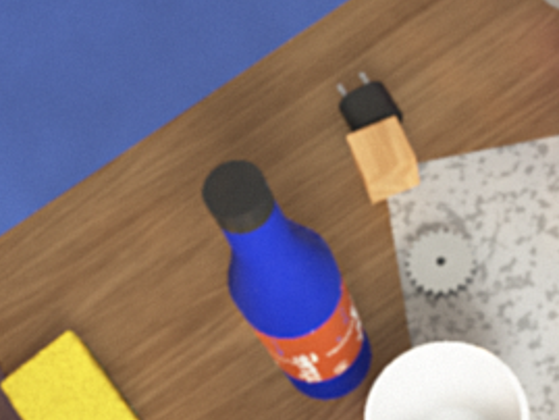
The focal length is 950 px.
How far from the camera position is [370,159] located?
657 millimetres

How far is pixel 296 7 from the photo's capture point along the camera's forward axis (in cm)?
166.5

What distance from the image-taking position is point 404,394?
0.562 meters

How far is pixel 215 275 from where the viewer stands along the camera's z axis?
68.6 cm
